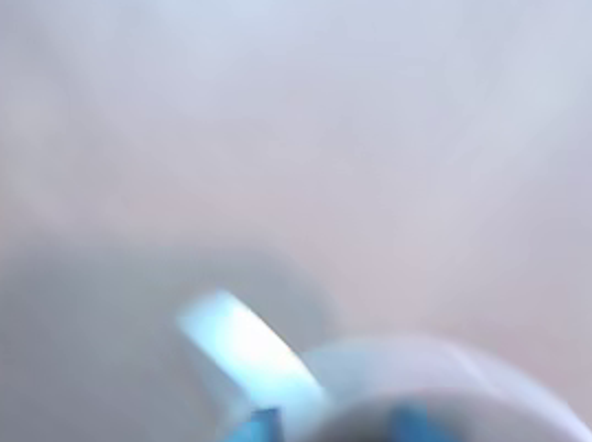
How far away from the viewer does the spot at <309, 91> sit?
Estimated at 29.4 cm.
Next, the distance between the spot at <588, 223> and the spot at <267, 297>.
approx 9.3 cm
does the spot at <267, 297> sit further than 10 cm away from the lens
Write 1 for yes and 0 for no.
1
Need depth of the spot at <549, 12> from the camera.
Roughly 31.0 cm.
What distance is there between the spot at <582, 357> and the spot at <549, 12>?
~11.1 cm
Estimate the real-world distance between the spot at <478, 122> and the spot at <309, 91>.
It comes to 5.0 cm.
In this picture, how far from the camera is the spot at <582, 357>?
About 26.5 cm from the camera.
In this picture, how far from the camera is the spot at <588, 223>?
Depth: 28.1 cm.
